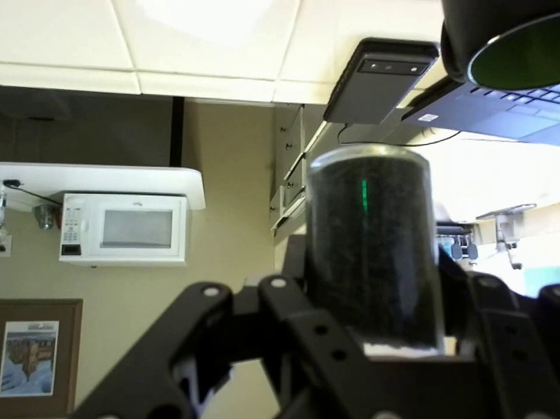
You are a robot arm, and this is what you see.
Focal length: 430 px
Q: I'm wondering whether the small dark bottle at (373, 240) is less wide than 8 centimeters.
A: yes
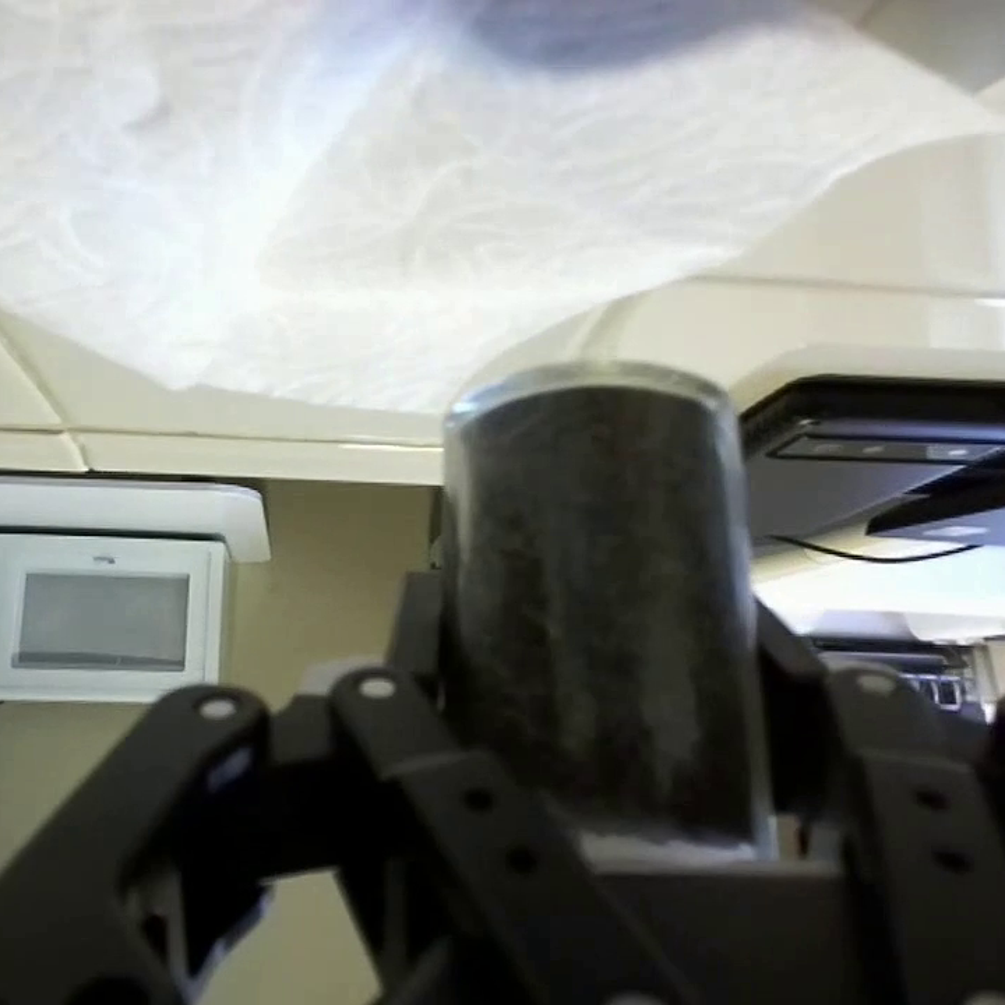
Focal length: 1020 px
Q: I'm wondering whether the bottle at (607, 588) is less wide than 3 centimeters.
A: no
